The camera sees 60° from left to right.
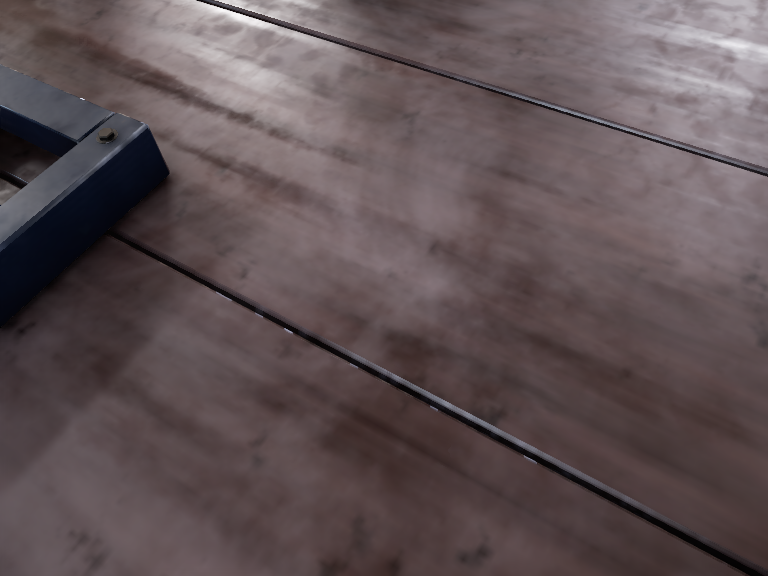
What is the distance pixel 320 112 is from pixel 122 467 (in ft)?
1.23

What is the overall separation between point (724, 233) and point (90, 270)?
1.680 ft

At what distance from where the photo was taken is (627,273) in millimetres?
506

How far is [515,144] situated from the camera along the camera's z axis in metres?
0.60

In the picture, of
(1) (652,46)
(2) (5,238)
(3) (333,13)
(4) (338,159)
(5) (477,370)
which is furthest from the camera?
(3) (333,13)

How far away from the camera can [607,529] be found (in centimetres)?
39.8

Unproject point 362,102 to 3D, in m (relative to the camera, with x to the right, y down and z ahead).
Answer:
(-0.021, -0.182, 0.658)

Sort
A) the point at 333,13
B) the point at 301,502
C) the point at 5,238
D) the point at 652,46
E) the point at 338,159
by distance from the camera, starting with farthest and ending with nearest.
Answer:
1. the point at 333,13
2. the point at 652,46
3. the point at 338,159
4. the point at 5,238
5. the point at 301,502

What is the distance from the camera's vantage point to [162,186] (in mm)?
612

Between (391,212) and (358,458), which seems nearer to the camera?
(358,458)

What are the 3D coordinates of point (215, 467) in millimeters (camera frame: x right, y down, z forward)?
(-112, 119, 444)

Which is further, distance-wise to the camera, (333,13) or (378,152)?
(333,13)

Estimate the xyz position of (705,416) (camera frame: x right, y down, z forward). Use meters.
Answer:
(0.208, 0.083, 0.434)

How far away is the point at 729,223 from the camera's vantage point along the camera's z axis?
0.53 meters

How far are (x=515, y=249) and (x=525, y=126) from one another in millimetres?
147

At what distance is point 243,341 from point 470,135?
0.923ft

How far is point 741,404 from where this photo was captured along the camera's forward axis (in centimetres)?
43.6

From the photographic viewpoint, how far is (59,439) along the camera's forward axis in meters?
0.47

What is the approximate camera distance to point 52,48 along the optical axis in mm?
768

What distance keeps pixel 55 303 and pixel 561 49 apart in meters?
0.53

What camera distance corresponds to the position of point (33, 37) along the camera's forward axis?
0.79 metres

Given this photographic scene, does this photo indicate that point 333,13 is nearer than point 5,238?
No

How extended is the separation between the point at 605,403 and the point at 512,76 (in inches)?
14.08
